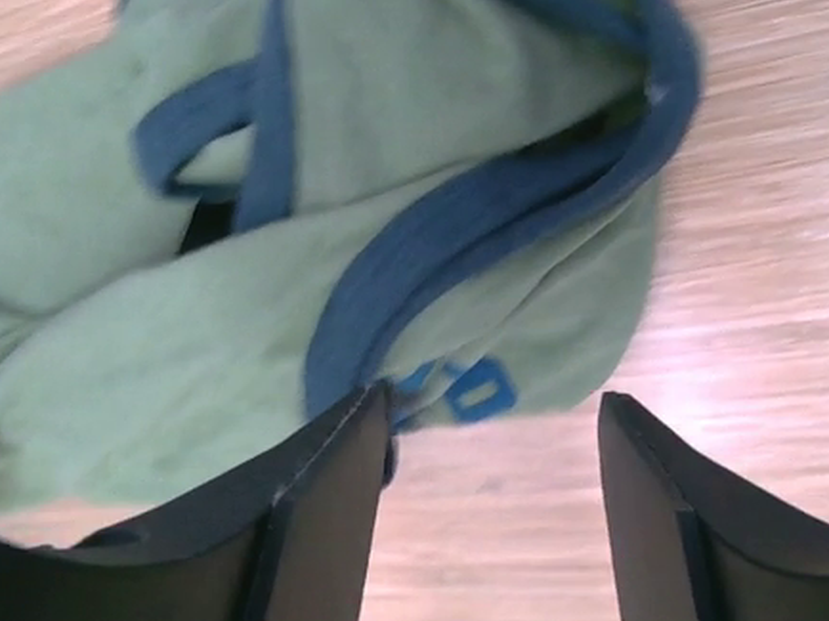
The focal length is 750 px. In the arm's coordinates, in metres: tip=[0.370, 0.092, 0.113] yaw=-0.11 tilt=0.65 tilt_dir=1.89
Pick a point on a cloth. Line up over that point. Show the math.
Cloth: pixel (432, 94)
Going straight down, the gripper lands at: (569, 304)
Offset right in the picture: about -0.033 m
Offset up in the picture: about 0.059 m
Picture right, in the arm's axes = (cos(yaw), sin(yaw)) = (cos(-0.11), sin(-0.11)) = (0.994, -0.110)
Picture up, in the arm's axes = (-sin(yaw), cos(yaw)) = (0.110, 0.994)
Move = offset right * picture right + offset up * picture up = -0.033 * (0.994, -0.110) + 0.059 * (0.110, 0.994) = (-0.026, 0.062) m
New position = tip + move = (0.370, 0.092) + (-0.026, 0.062) = (0.344, 0.154) m
Distance to move = sqrt((-0.026)^2 + 0.062^2) = 0.067 m
Lined up before the move (within 0.02 m)? 0.067 >= 0.02, so no
